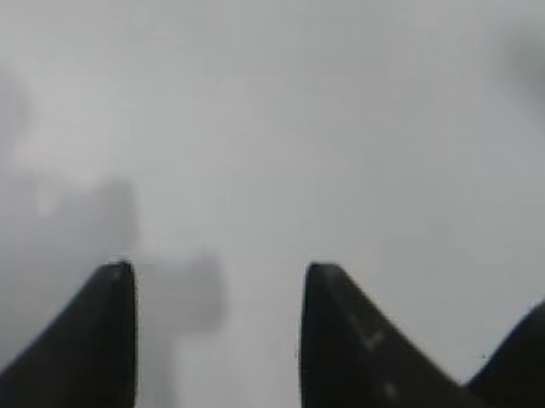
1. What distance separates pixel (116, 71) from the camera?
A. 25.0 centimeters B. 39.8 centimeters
A
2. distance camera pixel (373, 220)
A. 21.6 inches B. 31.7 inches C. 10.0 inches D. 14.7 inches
C
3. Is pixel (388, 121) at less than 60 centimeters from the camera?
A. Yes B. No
A
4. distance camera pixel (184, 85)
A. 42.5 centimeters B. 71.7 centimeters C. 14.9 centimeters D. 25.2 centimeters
D
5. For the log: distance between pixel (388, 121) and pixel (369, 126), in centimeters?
0.7 centimeters.
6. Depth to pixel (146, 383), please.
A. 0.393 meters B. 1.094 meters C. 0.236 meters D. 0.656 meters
C
